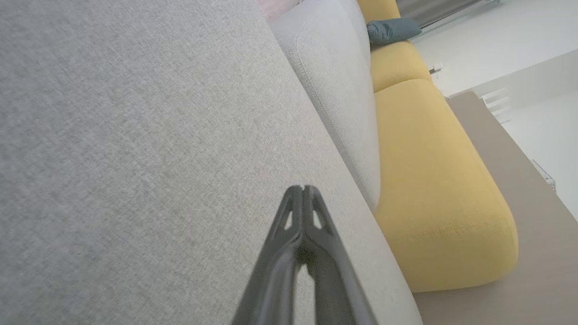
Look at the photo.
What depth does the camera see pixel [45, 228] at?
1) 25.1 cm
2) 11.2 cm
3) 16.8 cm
2) 11.2 cm

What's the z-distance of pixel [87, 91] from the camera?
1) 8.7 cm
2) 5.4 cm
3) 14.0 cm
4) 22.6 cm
3) 14.0 cm

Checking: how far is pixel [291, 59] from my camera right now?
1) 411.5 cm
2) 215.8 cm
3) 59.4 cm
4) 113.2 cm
3) 59.4 cm

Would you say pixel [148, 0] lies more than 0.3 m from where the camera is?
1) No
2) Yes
1) No

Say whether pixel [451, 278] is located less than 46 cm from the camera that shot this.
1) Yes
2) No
2) No

